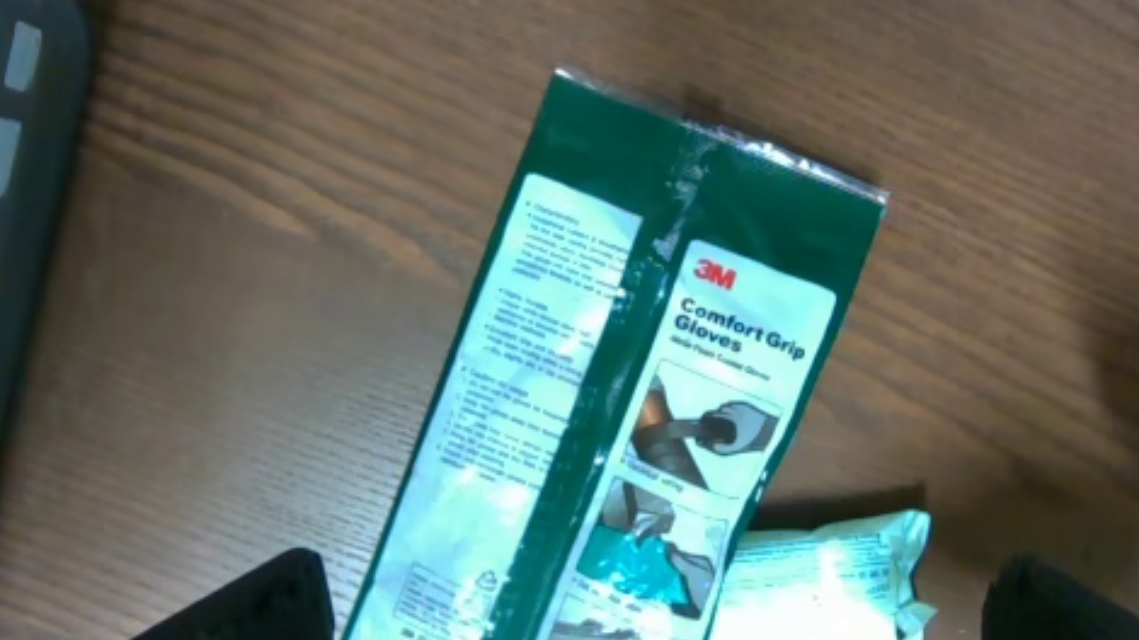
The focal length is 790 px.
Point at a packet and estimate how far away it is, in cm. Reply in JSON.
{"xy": [682, 241], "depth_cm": 30.5}
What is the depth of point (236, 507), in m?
0.313
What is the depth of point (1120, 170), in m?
0.332
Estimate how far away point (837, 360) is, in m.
0.327
